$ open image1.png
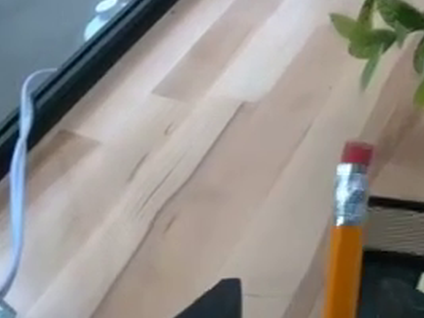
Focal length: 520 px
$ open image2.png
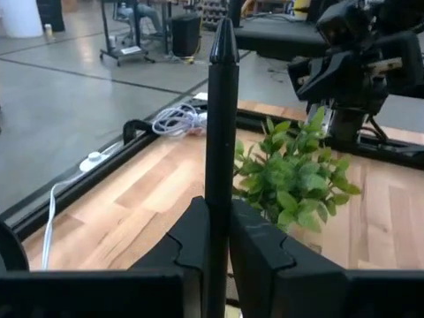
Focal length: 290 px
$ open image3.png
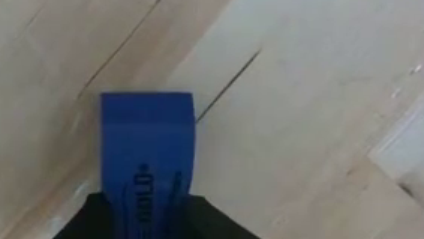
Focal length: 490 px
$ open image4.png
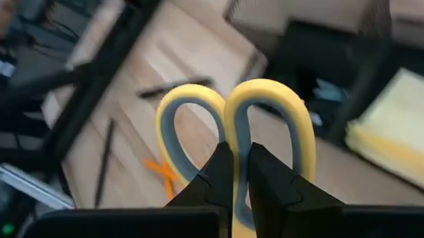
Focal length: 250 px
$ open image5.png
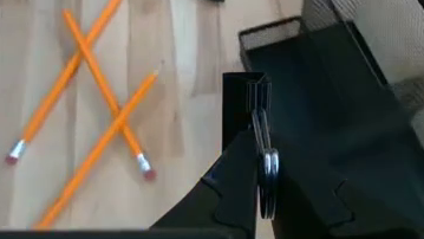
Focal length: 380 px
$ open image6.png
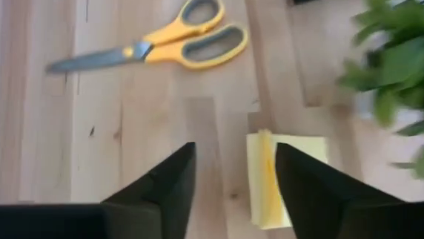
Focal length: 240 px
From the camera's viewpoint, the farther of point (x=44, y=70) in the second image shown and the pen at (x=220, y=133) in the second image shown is point (x=44, y=70) in the second image shown.
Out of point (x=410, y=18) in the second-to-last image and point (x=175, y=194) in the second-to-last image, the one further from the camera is point (x=175, y=194) in the second-to-last image.
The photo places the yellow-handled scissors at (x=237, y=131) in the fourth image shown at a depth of 9.8 cm.
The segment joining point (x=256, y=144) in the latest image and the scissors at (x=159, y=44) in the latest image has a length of 13.4 cm.
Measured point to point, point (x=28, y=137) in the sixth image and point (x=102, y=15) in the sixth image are 13.7 cm apart.
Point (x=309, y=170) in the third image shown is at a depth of 11.1 cm.
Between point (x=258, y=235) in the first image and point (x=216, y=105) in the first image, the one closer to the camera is point (x=258, y=235) in the first image.
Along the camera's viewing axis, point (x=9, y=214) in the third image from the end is 56.3 cm out.
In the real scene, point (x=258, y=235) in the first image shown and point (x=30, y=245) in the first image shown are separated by 14.1 cm, point to point.
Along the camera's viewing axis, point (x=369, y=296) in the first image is 24.1 cm out.
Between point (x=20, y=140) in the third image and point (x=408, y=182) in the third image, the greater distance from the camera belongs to point (x=408, y=182) in the third image.
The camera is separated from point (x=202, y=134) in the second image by 63.4 cm.
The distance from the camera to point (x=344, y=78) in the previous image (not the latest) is 26.3 cm.
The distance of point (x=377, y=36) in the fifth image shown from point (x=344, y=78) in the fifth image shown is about 6.0 cm.
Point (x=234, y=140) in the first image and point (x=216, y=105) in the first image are 4.0 cm apart.
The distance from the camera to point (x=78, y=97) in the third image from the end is 48.6 cm.
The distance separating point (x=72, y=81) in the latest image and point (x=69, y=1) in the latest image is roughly 9.0 cm.
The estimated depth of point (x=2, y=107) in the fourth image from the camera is 38.4 cm.
